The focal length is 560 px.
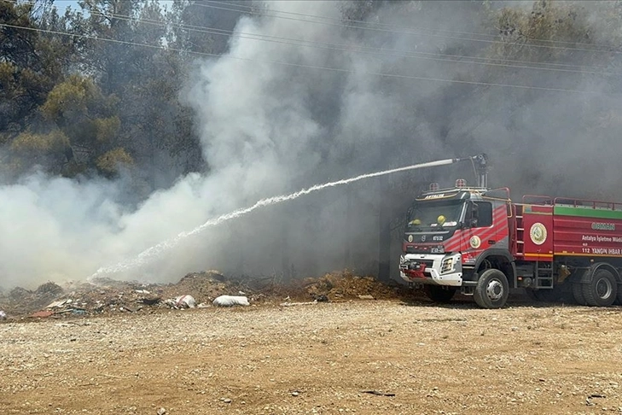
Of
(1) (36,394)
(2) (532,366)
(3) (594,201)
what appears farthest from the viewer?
(3) (594,201)

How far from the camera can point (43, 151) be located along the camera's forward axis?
56.4 feet

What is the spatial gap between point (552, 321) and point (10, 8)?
1817 centimetres

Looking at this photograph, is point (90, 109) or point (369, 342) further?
point (90, 109)

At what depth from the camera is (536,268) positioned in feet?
44.4

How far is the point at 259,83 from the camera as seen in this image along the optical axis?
17766 millimetres

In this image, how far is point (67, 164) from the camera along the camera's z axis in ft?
57.1

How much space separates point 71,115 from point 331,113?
8294mm

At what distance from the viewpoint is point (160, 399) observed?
5.45 meters

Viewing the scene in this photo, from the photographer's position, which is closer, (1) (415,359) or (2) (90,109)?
(1) (415,359)

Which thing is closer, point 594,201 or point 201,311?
point 201,311

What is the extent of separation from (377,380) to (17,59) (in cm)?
1776

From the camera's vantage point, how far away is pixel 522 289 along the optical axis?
15.0 metres

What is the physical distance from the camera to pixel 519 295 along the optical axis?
16.8 m

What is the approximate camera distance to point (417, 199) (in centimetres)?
1365

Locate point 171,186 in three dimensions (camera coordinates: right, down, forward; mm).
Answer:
(-4499, -676, 18266)

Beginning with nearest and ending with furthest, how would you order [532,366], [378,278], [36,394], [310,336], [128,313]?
[36,394], [532,366], [310,336], [128,313], [378,278]

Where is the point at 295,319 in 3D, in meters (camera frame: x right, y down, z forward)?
(-0.28, 2.07, 10.43)

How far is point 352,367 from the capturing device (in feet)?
22.1

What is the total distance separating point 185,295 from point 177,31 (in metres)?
12.1

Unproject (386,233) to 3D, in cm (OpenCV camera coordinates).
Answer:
(243, 84, 1827)

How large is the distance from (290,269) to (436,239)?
19.0 feet

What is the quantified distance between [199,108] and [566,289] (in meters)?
12.1
